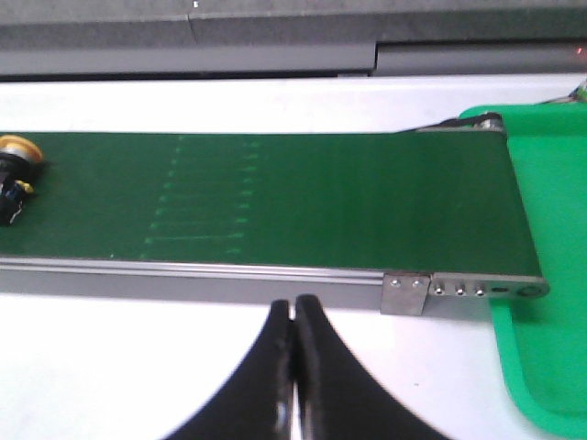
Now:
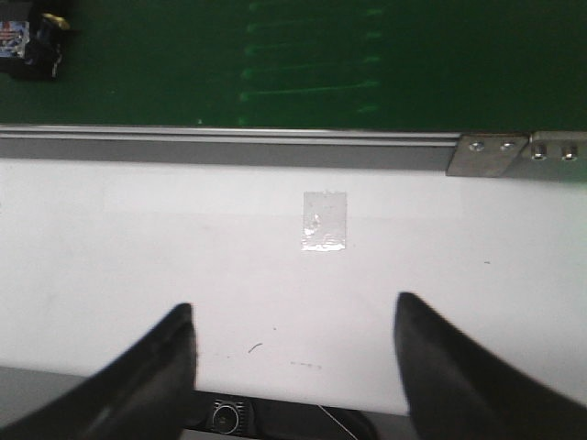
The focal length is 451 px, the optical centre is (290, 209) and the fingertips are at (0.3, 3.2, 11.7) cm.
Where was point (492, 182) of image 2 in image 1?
[416, 320]
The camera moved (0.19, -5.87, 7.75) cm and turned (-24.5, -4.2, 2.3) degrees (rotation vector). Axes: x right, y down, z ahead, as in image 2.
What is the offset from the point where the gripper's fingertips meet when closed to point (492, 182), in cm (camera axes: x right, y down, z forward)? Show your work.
In image 1: (416, 320)
Lens distortion: small
With the camera's turn undone = (416, 320) rotated by (24.5, 4.2, -2.3) degrees = (452, 118)
Shift in y = 118 - 182 = -64 px
Pixels from centre = 118 - 209 = -91 px
Depth = (focal length × move down - pixels from centre × move ahead) / shift = (451 × (-5.87) - (-91) × 7.75) / (-64) = (-2647.37 - (-705.25)) / (-64) = -1942.12 / (-64) = 30.3 cm
Right of the camera = (x - centre x) × depth / focal length = (492 - 290) × 30.3 / 451 = 13.6 cm
Down from the camera = (y - centre y) × depth / focal length = (182 - 209) × 30.3 / 451 = -1.8 cm
Offset = (right, down, depth) - fingertips = (13.6, -1.8, 30.3) - (0.3, 3.2, 11.7) = (13.3, -5.0, 18.6) cm
Between the fingers? no
